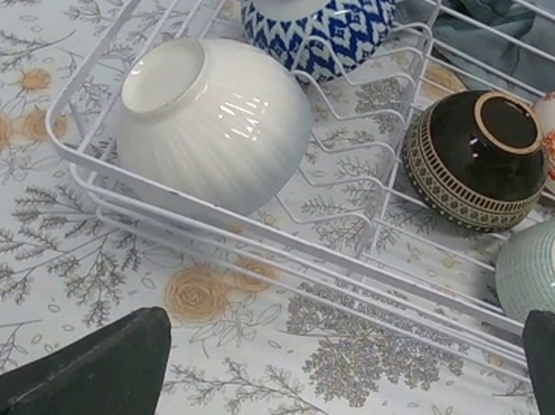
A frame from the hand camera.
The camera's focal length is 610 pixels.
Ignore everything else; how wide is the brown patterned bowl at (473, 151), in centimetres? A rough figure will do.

I'd say 10 centimetres.

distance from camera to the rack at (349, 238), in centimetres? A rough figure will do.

44 centimetres or so.

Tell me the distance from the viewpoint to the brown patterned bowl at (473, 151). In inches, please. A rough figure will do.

Roughly 16 inches from the viewpoint.

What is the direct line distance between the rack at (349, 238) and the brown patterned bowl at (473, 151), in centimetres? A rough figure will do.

About 11 centimetres apart.

